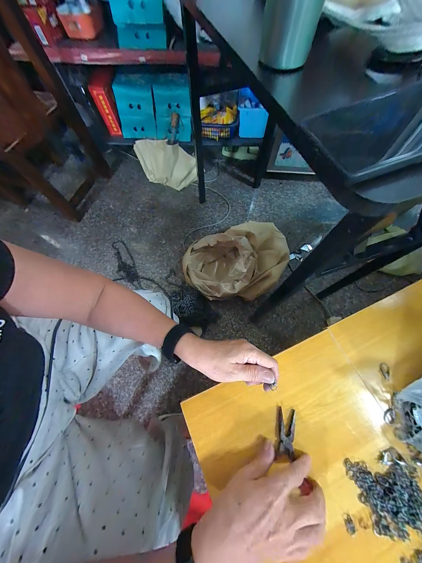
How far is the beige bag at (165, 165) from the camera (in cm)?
105.5
